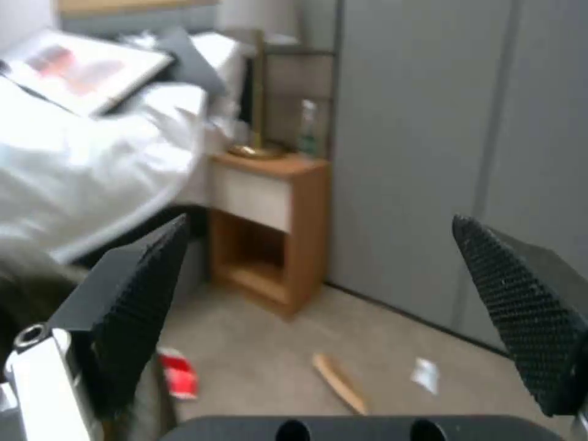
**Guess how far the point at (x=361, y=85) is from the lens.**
111.7 centimetres

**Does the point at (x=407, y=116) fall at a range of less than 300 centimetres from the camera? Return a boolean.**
True

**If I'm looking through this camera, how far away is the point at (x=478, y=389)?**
91.4 centimetres

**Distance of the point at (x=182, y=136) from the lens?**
94.3 centimetres

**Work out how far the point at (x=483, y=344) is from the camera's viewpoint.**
107.8 centimetres

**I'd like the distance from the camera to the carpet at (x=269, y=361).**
95.2 centimetres

